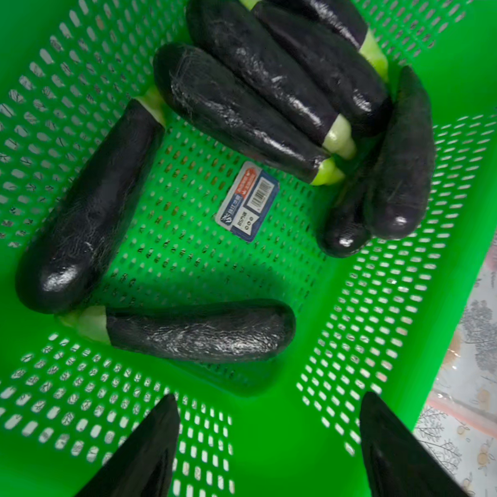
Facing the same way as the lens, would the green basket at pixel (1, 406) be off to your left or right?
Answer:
Left.
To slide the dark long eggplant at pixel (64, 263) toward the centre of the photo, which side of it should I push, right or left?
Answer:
Left.
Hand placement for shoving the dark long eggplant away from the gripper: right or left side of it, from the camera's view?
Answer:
Right.
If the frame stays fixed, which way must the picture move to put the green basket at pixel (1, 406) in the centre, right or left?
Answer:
Right.
